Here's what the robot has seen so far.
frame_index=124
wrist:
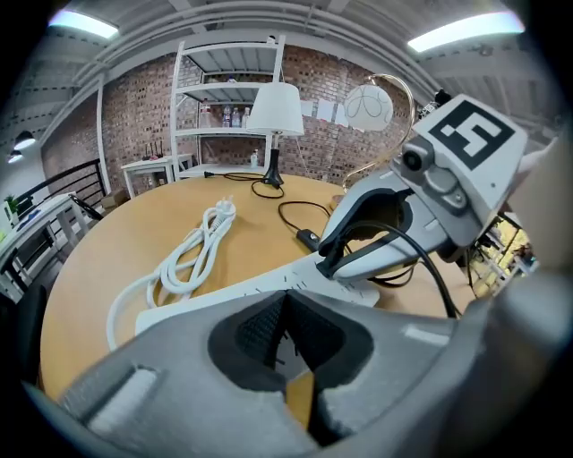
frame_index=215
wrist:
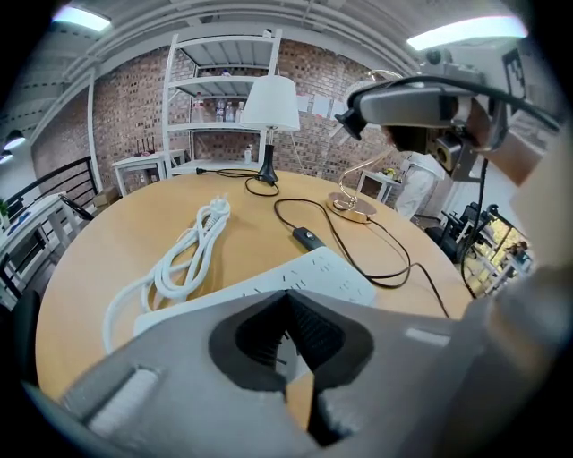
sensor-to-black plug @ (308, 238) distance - 21.6 centimeters
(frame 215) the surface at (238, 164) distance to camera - 138.7 centimeters
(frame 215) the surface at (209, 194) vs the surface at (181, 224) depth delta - 12.1 centimeters
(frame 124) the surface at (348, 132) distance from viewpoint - 167.6 centimeters
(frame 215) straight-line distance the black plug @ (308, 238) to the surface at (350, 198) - 24.5 centimeters
